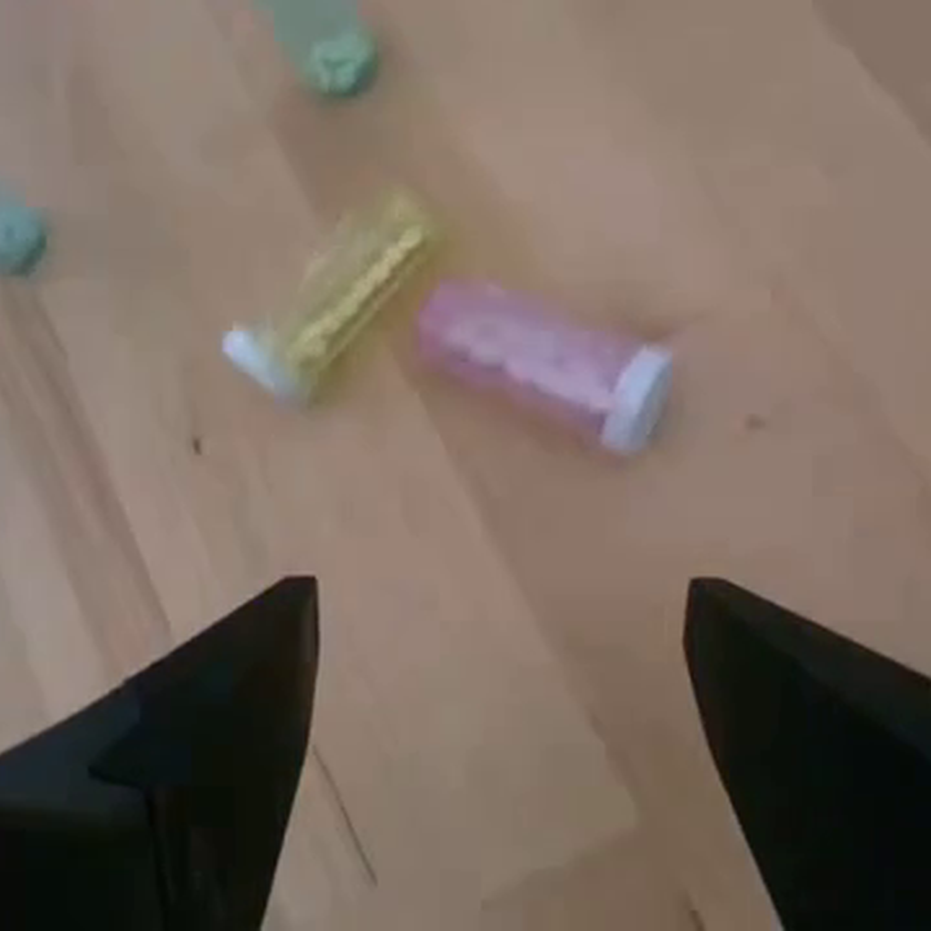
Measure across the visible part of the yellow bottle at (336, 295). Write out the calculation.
Actual size ≈ 6.9 cm
Edge pixels: (253, 379), (424, 209)
Size in the image = √((424 − 253)² + (379 − 209)²) = 241 px
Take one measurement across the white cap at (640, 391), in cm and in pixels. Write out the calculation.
Actual size ≈ 2.6 cm
Edge pixels: (616, 452), (659, 346)
Size in the image = √((659 − 616)² + (452 − 346)²) = 114 px
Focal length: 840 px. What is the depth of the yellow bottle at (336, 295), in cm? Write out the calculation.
Depth = focal length × actual size ÷ size in the image = 840 × 6.9 ÷ 241 = 24.0 cm
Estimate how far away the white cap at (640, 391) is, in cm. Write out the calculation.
Depth = focal length × actual size ÷ size in the image = 840 × 2.6 ÷ 114 = 19.2 cm
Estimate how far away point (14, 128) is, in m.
0.29
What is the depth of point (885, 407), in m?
0.20
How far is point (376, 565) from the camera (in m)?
0.23
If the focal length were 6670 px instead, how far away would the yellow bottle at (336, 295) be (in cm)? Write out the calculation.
Depth = focal length × actual size ÷ size in the image = 6670 × 6.9 ÷ 241 = 191.0 cm
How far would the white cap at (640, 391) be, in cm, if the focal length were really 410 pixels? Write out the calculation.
Depth = focal length × actual size ÷ size in the image = 410 × 2.6 ÷ 114 = 9.4 cm
